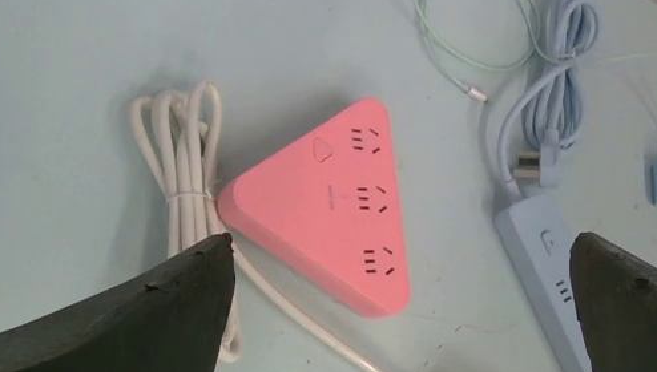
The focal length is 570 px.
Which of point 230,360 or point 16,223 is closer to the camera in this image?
point 230,360

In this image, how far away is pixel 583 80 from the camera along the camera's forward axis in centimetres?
51.2

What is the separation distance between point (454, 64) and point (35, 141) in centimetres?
31.1

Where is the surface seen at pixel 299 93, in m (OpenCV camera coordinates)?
(-0.019, -0.069, 0.430)

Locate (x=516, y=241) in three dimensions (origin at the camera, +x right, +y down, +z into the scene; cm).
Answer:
(14.3, 4.2, 41.9)

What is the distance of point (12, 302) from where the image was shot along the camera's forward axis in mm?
345

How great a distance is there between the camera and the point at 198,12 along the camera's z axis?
16.84 inches

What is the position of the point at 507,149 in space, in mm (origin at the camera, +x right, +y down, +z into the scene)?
(151, -31, 465)

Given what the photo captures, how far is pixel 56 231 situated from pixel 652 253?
46.2cm

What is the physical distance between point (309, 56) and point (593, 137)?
10.50 inches

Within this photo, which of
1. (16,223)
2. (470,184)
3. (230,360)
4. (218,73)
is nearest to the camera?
(230,360)

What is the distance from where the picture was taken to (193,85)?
0.41 metres

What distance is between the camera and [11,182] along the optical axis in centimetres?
36.3

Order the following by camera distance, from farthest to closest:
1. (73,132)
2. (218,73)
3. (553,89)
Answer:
1. (553,89)
2. (218,73)
3. (73,132)

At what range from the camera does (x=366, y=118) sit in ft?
1.31

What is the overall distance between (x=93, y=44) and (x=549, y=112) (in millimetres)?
352

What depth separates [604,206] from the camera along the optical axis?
0.47 meters

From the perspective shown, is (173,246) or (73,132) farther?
(73,132)

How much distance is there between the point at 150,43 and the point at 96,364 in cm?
35.7

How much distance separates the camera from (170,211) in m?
0.35

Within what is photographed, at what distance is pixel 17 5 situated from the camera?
39.5cm

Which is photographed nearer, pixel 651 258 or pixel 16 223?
pixel 16 223

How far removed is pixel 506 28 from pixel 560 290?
0.795 ft
